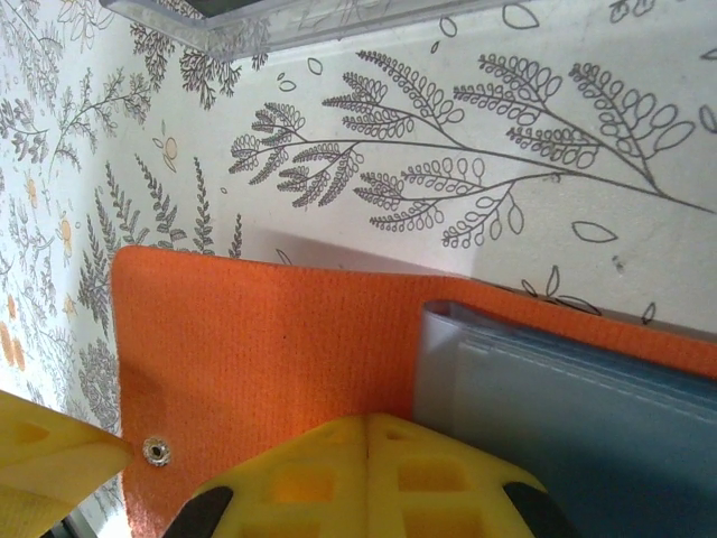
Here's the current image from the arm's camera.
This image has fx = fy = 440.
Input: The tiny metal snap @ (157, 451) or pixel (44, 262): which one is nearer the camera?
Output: The tiny metal snap @ (157, 451) and pixel (44, 262) differ in depth, and the closer of them is the tiny metal snap @ (157, 451).
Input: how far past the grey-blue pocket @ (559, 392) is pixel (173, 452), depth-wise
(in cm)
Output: Along the optical axis, pixel (173, 452) is offset behind the grey-blue pocket @ (559, 392) by 4.4 centimetres.
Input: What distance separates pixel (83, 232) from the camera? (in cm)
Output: Measured from the camera, pixel (83, 232) is 21.5 centimetres away.
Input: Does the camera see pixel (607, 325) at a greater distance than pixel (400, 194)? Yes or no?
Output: no
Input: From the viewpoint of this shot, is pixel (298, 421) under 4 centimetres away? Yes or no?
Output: no
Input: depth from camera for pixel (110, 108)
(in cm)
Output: Pixel (110, 108) sits 17.5 centimetres from the camera.
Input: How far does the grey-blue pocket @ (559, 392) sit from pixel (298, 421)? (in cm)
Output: The estimated distance from the grey-blue pocket @ (559, 392) to pixel (298, 421) is 5.3 centimetres.
